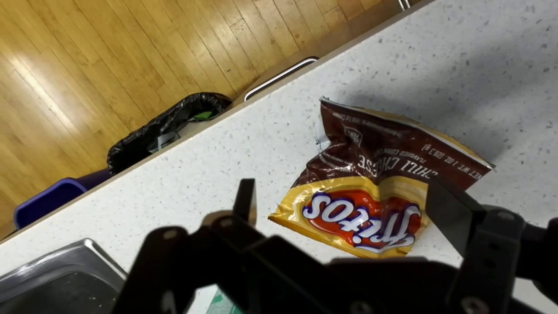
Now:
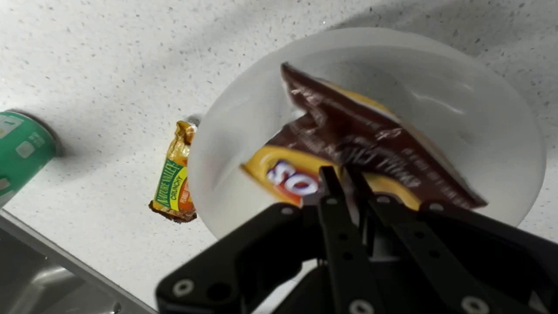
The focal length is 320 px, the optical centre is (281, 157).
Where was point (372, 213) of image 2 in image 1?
on the gripper
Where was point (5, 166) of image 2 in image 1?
out of view
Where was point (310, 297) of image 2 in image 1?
on the gripper
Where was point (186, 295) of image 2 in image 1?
on the gripper
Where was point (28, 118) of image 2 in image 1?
hidden
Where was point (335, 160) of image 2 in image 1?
moved
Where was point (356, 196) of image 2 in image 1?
on the gripper
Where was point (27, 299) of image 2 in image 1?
out of view
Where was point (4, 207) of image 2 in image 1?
out of view
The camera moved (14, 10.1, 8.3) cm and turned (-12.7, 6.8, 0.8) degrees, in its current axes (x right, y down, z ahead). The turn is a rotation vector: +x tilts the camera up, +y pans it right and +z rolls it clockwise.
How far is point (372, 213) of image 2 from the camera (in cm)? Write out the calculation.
In image 1: it moves with the camera, so can't triangulate
Estimated depth ≈ 12.4 cm
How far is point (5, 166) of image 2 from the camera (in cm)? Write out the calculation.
In image 1: out of view, so can't triangulate
Estimated depth ≈ 24.4 cm
